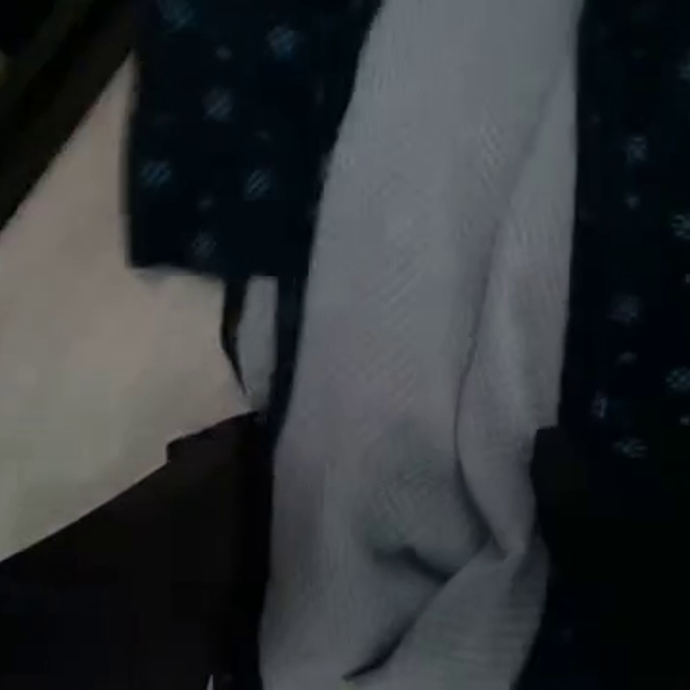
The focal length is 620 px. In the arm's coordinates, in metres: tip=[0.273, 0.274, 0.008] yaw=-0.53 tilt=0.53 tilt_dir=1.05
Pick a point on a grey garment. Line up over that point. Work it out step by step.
Grey garment: at (407, 583)
Spot straight below the gripper: (385, 453)
Error right in the picture ~ 0.003 m
Error up in the picture ~ -0.023 m
Picture right, in the arm's axes = (cos(yaw), sin(yaw)) = (cos(-0.53), sin(-0.53)) = (0.863, -0.506)
Picture up, in the arm's axes = (-sin(yaw), cos(yaw)) = (0.506, 0.863)
Move = error right * picture right + error up * picture up = 0.003 * (0.863, -0.506) + (-0.023) * (0.506, 0.863) = (-0.009, -0.021) m
Target = tip + move = (0.273, 0.274) + (-0.009, -0.021) = (0.264, 0.253) m
Length of the move = sqrt((-0.009)**2 + (-0.021)**2) = 0.023 m
Lined up before the move (within 0.02 m)? 0.023 >= 0.02, so no
